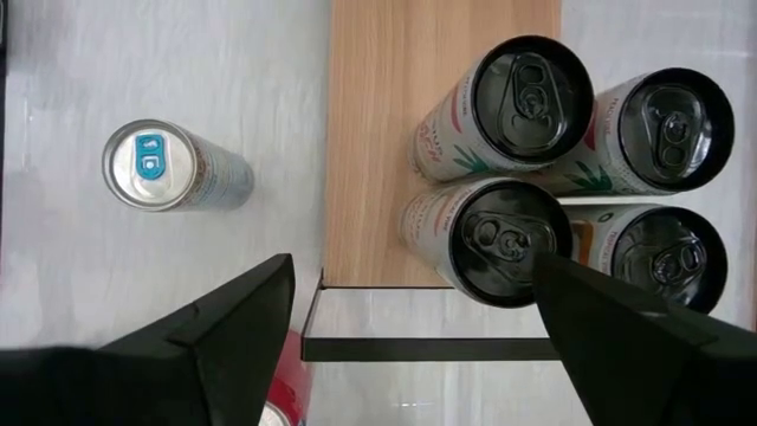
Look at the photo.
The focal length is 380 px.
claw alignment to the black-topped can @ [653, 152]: Right: 0.11 meters / up: 0.02 meters
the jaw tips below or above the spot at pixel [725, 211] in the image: Below
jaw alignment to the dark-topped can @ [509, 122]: Right: 0.04 meters / up: 0.03 meters
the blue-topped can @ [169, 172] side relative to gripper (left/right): Left
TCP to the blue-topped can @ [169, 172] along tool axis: 0.11 meters
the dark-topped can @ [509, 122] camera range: 0.16 meters
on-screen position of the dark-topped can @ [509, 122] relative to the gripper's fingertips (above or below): Above
